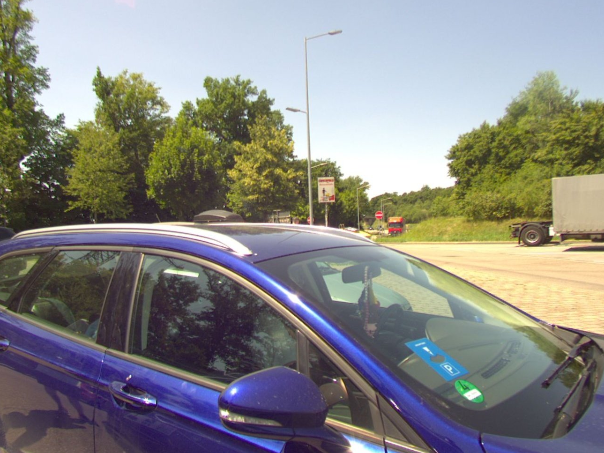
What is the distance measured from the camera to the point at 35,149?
37528 mm

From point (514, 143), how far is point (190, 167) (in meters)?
34.8

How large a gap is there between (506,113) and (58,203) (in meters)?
45.1

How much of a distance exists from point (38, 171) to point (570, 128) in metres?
42.5

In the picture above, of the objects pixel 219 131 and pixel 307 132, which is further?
pixel 219 131

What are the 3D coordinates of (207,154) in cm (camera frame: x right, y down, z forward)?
(-730, -540, 3528)

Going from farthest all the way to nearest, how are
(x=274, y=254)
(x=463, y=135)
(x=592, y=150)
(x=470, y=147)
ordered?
(x=463, y=135), (x=470, y=147), (x=592, y=150), (x=274, y=254)

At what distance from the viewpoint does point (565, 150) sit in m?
41.7

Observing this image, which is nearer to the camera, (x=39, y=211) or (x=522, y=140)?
(x=39, y=211)

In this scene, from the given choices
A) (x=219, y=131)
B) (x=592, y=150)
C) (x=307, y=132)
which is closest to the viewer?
(x=307, y=132)

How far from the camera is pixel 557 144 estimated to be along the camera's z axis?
4079 centimetres

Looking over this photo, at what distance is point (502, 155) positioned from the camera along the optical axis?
156 ft

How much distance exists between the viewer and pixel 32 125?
34.0 m

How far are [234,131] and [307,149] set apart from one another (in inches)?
1805

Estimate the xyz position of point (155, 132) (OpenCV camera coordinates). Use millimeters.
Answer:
(-15847, -9845, 48648)

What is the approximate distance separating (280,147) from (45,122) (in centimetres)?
2783

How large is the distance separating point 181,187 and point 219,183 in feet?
14.2

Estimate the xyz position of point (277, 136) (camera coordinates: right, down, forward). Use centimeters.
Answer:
(-134, -460, 2458)

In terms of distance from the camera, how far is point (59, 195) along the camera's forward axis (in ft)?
117

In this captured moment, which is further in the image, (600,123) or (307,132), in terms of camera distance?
(600,123)

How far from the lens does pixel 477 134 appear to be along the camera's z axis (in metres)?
50.0

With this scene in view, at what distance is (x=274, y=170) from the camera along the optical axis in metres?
23.6

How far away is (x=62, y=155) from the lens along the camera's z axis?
36504 mm
